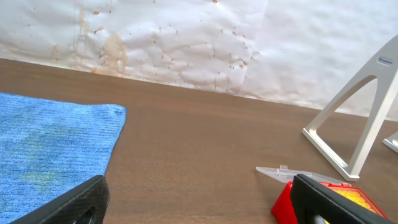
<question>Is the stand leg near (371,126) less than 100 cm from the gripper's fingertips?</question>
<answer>yes</answer>
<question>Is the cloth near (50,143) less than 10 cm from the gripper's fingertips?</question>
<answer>no</answer>
